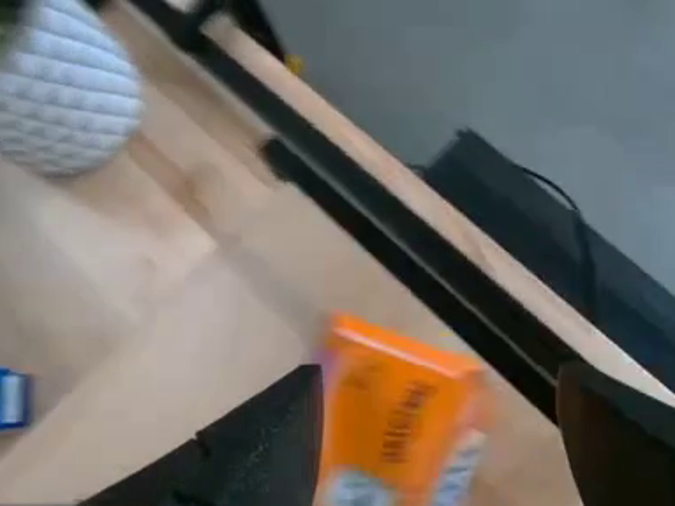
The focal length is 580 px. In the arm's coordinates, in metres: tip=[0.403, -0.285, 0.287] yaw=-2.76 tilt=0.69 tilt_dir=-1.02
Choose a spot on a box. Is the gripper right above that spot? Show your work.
Box: at (392, 450)
Where the gripper would land: (448, 396)
Offset right in the image: about -0.012 m
Offset up in the image: about -0.010 m
Image right, in the arm's axes = (cos(yaw), sin(yaw)) = (cos(-2.76), sin(-2.76)) = (-0.928, -0.372)
Image up, in the arm's axes = (-sin(yaw), cos(yaw)) = (0.372, -0.928)
Move = offset right * image right + offset up * image up = -0.012 * (-0.928, -0.372) + (-0.010) * (0.372, -0.928) = (0.007, 0.014) m
New position = tip + move = (0.403, -0.285) + (0.007, 0.014) = (0.410, -0.271) m
Length of the move = sqrt(0.007^2 + 0.014^2) = 0.016 m
Lined up (within 0.02 m)? 0.016 < 0.02, so yes
